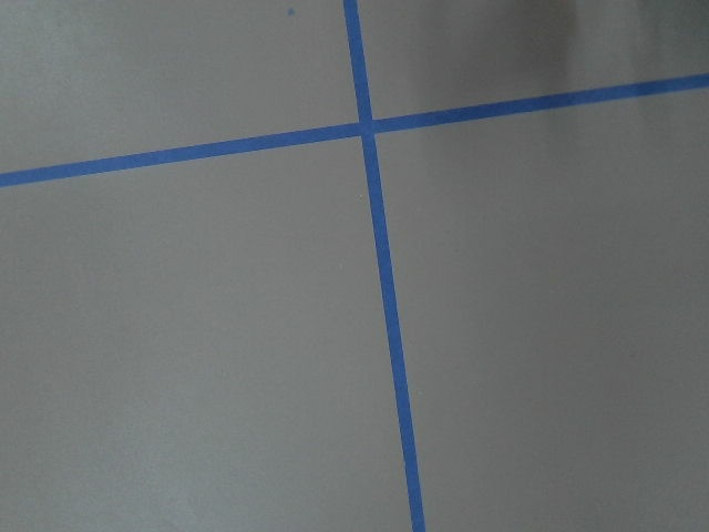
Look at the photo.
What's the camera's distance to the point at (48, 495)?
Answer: 40.9 cm
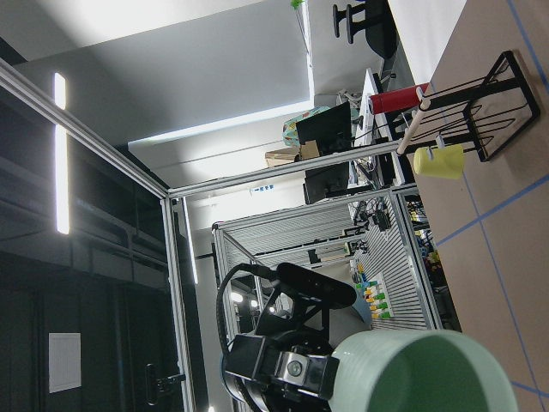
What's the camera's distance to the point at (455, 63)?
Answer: 91.6 cm
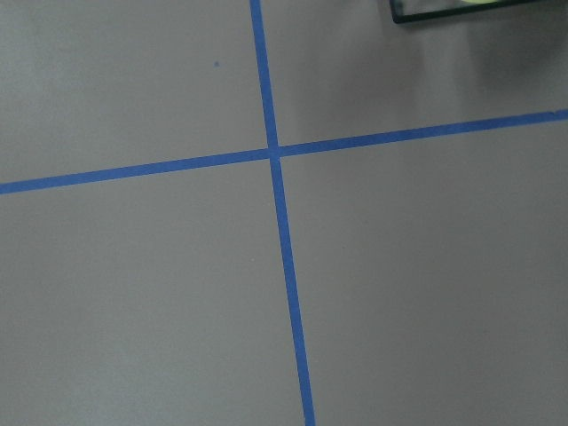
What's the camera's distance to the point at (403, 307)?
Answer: 39.7 cm
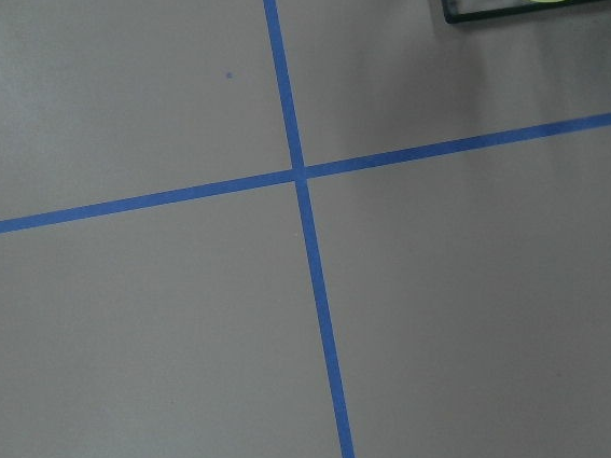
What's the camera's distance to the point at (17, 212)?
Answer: 42.0 cm
